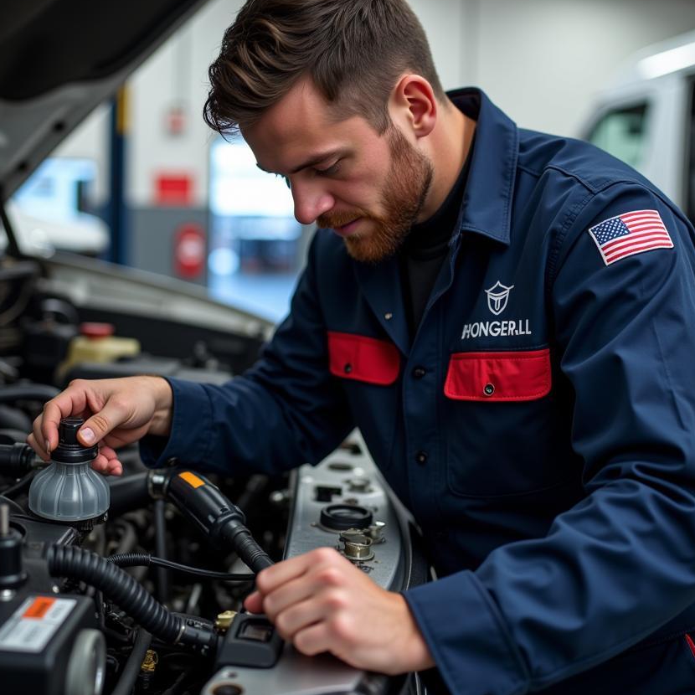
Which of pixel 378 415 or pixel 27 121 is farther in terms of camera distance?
pixel 27 121

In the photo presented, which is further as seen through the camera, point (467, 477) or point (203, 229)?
point (203, 229)

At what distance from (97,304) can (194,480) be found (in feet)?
4.46

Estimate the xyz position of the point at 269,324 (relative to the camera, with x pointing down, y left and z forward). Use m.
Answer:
(-0.06, 0.21, 2.32)

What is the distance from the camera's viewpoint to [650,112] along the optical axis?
20.3 feet

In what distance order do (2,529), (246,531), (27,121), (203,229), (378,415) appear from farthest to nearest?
(203,229), (27,121), (378,415), (246,531), (2,529)

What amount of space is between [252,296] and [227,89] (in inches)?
316

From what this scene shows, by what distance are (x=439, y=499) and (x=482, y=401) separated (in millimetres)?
150

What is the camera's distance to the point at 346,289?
1.39m

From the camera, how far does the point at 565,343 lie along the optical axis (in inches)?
41.9

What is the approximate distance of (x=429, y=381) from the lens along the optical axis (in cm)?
118

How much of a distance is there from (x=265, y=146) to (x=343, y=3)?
0.70 ft

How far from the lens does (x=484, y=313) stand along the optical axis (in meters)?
1.15

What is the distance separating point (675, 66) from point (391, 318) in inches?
218

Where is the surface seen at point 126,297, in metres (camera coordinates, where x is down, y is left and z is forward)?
(-0.15, 0.66, 2.56)

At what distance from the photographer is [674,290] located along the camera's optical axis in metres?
0.97

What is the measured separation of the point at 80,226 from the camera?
487 centimetres

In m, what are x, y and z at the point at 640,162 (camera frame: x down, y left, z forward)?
(-1.35, -2.13, 6.38)

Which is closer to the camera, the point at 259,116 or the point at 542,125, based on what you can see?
the point at 259,116

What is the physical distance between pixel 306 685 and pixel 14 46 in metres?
1.35

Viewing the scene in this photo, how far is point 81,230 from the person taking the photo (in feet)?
15.5

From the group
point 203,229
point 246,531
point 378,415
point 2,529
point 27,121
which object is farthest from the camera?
point 203,229

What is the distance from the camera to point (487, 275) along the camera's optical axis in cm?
115
